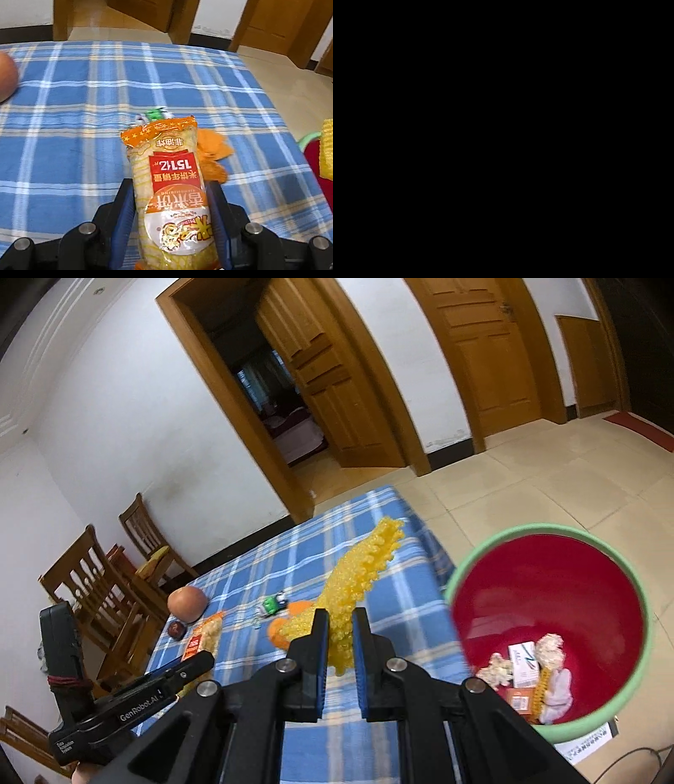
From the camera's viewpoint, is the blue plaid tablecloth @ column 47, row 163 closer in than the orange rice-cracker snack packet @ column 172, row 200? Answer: No
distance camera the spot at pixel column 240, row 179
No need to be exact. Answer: 23 cm
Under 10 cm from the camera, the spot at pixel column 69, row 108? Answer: No
